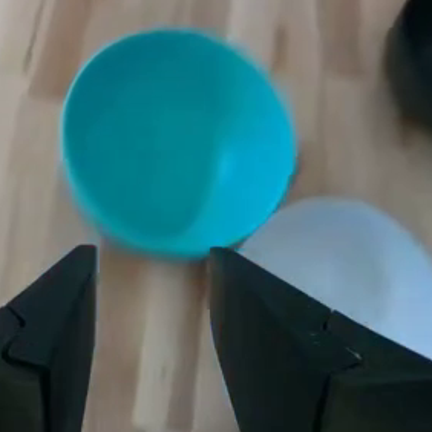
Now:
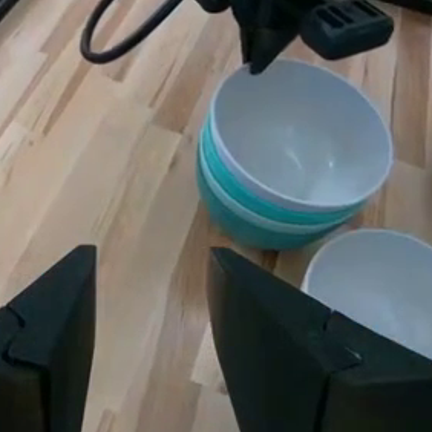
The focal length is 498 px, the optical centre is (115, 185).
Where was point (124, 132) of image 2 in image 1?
out of view
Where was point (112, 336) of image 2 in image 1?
hidden
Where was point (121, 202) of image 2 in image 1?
[12, 221]
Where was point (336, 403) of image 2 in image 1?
on the gripper
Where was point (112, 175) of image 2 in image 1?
out of view
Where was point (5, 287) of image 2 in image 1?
out of view
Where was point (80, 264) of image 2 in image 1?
on the gripper
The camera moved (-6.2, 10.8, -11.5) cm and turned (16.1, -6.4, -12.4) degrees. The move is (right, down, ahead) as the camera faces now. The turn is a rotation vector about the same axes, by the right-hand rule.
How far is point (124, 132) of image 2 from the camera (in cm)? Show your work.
Match in image 1: out of view, so can't triangulate
Depth by eye ≈ 55.4 cm
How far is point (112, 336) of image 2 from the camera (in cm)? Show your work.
Match in image 1: hidden, so can't triangulate
Depth by eye ≈ 42.5 cm
